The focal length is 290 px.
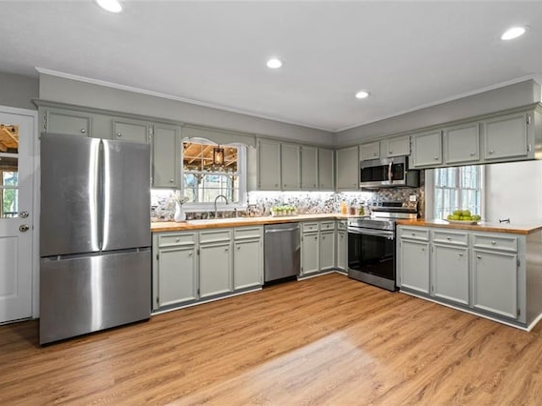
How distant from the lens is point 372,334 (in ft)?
9.00

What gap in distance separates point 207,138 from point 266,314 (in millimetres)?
2492

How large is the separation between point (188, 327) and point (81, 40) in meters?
2.77

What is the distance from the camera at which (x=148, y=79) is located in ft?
10.6

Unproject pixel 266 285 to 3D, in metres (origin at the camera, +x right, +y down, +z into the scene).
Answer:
(-0.06, 1.21, 4.24)

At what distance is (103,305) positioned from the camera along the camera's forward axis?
2.85 meters

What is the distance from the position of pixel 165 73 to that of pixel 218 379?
2917 mm

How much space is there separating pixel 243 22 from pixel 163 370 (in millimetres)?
2697

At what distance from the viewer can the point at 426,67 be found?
2.85 metres

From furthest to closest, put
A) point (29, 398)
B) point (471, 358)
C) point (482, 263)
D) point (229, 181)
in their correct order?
1. point (229, 181)
2. point (482, 263)
3. point (471, 358)
4. point (29, 398)

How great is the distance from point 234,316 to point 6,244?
252 centimetres

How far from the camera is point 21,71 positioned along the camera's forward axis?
311cm

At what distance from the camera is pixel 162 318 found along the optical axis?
3174mm

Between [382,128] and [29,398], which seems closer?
[29,398]

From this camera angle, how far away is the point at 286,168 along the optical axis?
490cm

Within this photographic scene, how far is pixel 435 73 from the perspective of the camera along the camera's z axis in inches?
118

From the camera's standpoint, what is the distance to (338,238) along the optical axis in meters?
4.89

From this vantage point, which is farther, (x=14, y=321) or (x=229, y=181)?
(x=229, y=181)

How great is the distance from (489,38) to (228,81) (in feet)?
8.05

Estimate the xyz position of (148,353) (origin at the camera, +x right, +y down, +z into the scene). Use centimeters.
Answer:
(-103, 127, 248)

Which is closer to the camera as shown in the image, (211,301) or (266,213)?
(211,301)

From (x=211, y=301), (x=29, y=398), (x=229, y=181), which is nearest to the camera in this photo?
(x=29, y=398)

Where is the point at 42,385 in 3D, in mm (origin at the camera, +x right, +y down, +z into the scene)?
(-1597, 1279, 2071)
